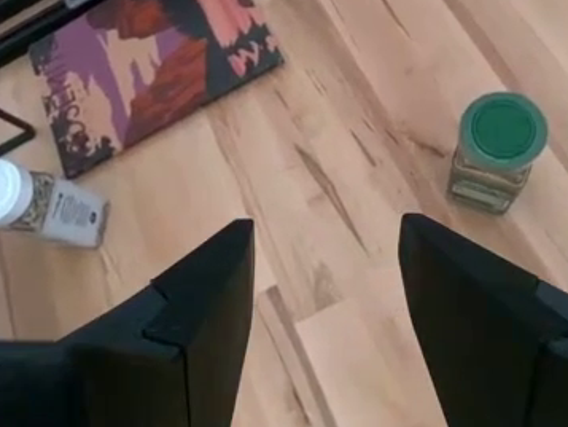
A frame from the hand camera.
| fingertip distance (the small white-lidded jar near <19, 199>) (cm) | 29.3 |
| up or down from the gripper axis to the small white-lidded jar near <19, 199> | down |
